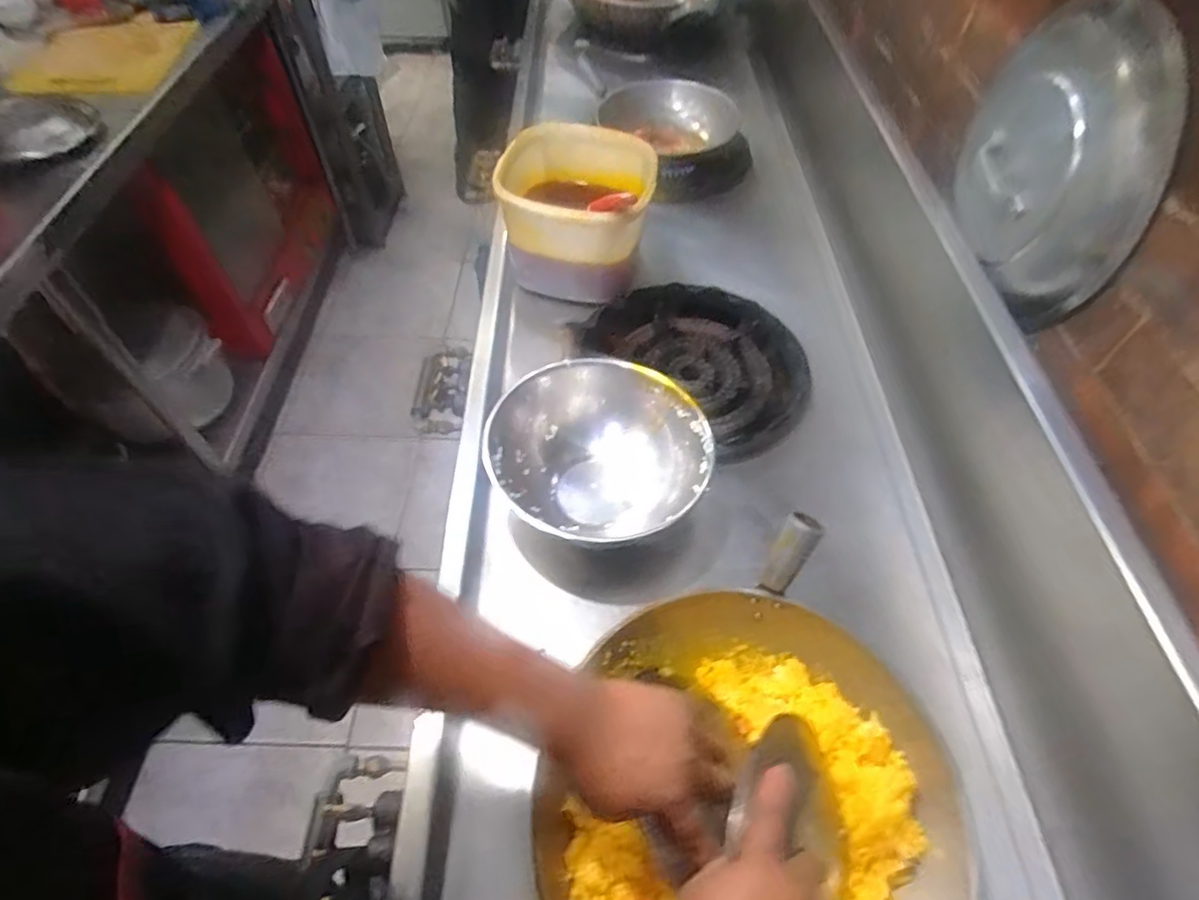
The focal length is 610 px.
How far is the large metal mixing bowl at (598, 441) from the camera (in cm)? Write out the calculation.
Endpoints: (481, 452), (715, 452)
True span ~ 28.2 cm
Span in the image = 715 - 481 = 234 px
Distance = focal length * true span / span in the image = 610 * 28.2 / 234 = 73.5 cm
